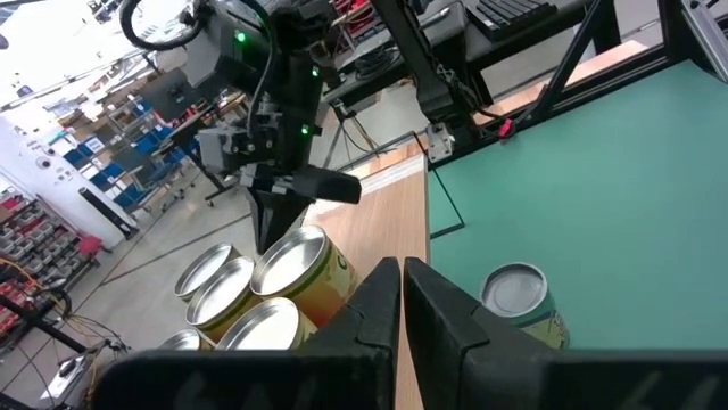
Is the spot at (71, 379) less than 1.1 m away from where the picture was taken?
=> no
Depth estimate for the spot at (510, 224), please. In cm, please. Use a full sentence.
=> The distance between the lens and the spot at (510, 224) is 52.9 cm.
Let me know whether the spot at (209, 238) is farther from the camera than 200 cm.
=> yes
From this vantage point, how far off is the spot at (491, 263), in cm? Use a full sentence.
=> In camera coordinates, the spot at (491, 263) has a depth of 49.5 cm.
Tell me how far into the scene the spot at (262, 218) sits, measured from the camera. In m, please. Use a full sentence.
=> The spot at (262, 218) sits 0.386 m from the camera.
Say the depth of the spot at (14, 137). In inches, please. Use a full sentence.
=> The camera sees the spot at (14, 137) at a depth of 180.6 in.
